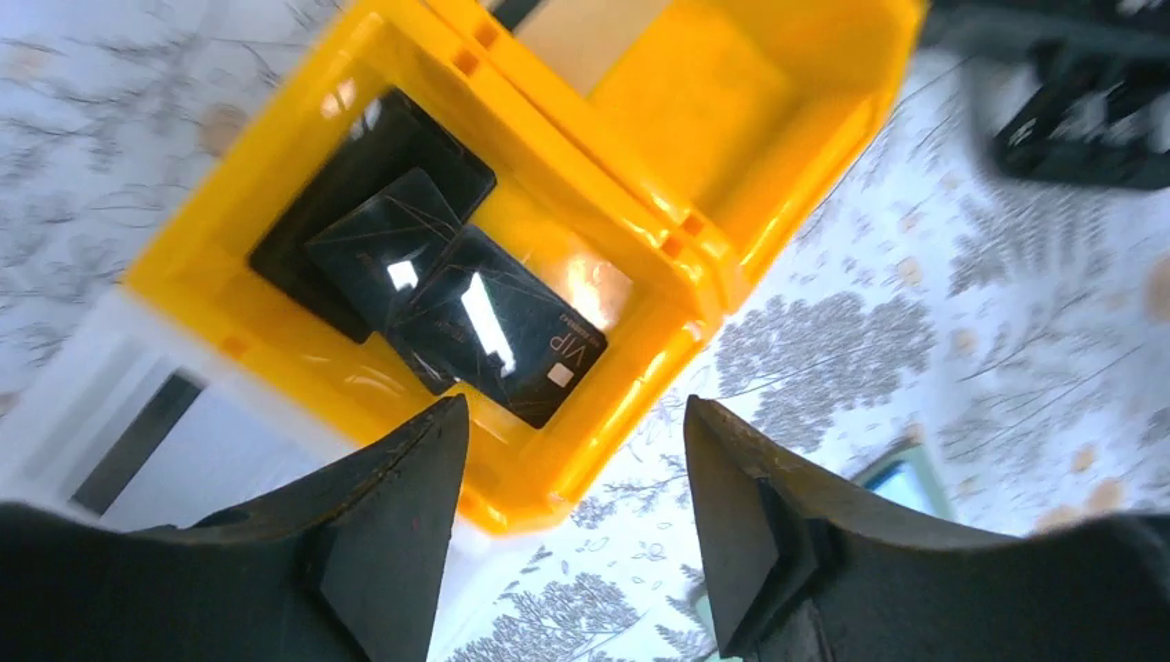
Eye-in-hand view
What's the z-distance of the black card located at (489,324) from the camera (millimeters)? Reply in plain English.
In camera coordinates, the black card located at (489,324) has a depth of 254 millimeters.
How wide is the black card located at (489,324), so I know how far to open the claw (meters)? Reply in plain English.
Side to side, the width of the black card located at (489,324) is about 0.054 meters.
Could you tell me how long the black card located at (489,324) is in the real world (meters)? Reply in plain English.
A ruler laid along the black card located at (489,324) would read about 0.081 meters.
